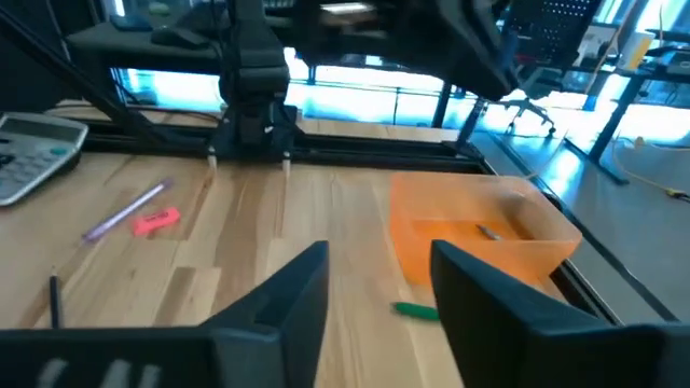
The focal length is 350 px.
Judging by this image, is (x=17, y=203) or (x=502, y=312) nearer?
(x=502, y=312)

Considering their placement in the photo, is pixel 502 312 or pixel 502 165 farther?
pixel 502 165

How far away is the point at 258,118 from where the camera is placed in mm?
497

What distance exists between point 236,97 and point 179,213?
17.1cm

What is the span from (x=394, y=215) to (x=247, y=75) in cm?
25.1

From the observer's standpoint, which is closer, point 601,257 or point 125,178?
point 125,178

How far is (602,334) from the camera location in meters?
0.04

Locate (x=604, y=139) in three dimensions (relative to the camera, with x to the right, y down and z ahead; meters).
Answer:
(2.129, -0.471, 2.912)

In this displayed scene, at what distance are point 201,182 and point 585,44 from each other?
2.53 meters

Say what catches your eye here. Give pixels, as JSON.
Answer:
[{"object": "orange bin", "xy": [473, 234]}]

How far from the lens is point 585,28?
200.4 cm

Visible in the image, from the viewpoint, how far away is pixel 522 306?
6.5 cm

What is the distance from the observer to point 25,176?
39.9 cm

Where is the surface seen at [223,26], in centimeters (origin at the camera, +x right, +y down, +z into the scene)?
(-16.3, -21.6, 44.3)

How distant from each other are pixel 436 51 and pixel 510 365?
192 millimetres

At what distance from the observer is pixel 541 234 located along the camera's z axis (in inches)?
15.75

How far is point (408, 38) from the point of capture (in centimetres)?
20.8

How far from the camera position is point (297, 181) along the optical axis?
49.5 centimetres
